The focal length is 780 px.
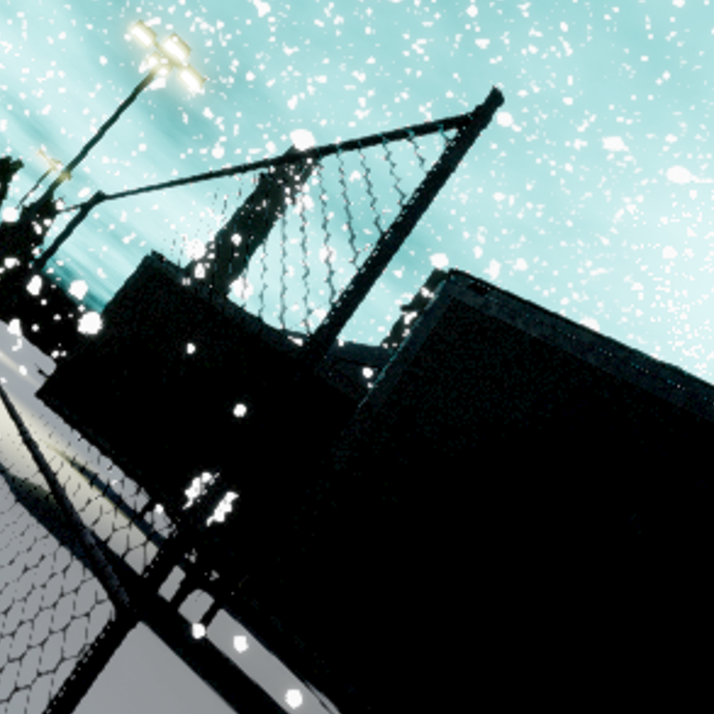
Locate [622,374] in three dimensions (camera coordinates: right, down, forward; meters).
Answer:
(1.62, 0.03, 5.56)

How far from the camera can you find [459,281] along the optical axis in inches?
240

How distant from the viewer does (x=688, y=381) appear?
5.52 meters

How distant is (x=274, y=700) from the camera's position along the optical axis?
41.2ft

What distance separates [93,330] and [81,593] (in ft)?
21.0

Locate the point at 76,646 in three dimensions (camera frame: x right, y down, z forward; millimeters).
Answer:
(-2603, 2567, 7326)

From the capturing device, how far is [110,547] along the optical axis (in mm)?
13421

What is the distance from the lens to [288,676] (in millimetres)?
15874

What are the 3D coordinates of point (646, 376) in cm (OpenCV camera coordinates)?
(176, 4, 553)

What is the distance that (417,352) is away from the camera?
19.3ft

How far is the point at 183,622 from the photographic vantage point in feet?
41.0

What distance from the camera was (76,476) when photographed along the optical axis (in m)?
18.4

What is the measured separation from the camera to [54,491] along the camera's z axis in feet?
8.65
